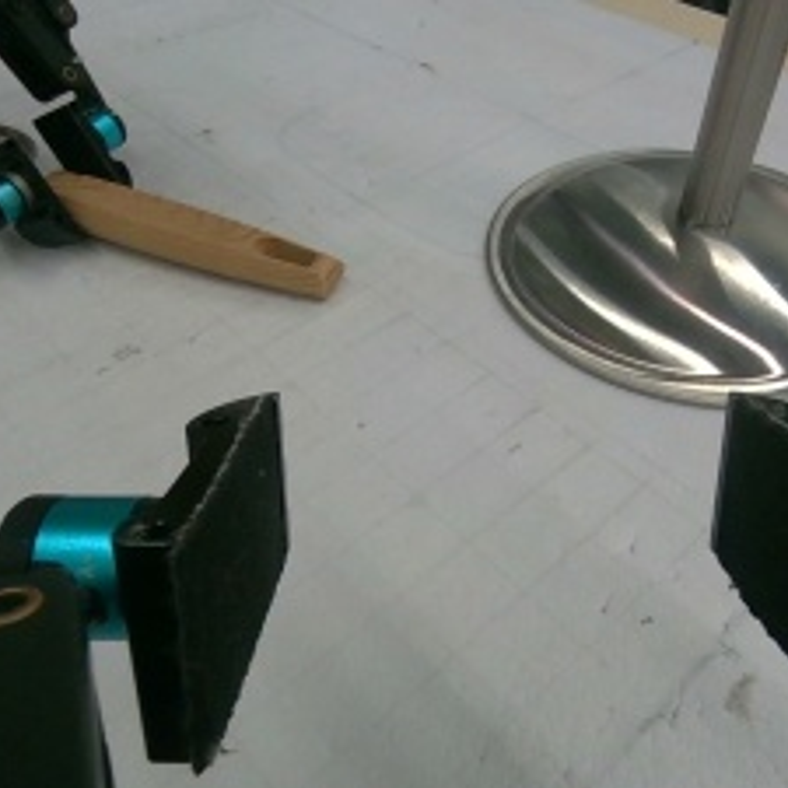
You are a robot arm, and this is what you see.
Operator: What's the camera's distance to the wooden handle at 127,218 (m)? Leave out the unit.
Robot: 0.268
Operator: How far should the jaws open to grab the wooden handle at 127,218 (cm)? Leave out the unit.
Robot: 2.0
